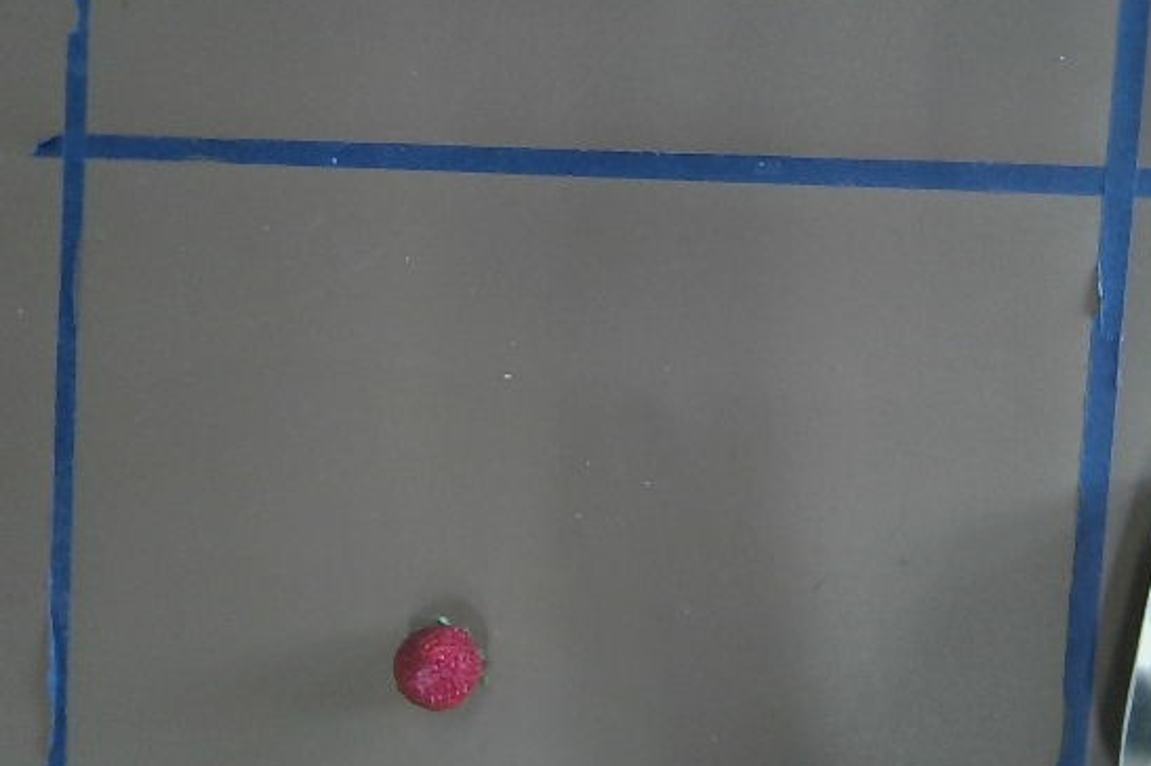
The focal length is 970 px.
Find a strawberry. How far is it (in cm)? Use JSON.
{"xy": [436, 663], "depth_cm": 35.5}
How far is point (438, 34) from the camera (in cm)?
36.8
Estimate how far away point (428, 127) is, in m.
0.370
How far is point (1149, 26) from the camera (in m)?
0.331
